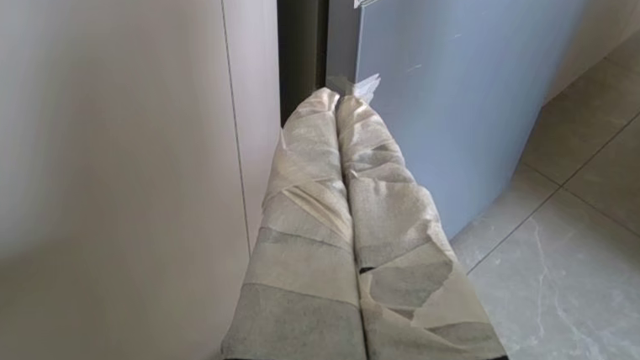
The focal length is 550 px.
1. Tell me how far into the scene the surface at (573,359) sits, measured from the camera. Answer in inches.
44.4 inches
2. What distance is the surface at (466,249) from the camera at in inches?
50.1 inches
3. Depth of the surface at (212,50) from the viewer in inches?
20.8 inches
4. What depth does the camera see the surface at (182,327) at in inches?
32.3 inches
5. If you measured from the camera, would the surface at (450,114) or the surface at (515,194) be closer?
the surface at (450,114)
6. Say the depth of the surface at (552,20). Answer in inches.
35.3 inches
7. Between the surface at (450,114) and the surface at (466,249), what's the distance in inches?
21.0 inches
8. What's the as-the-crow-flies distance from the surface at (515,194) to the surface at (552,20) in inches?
22.4 inches
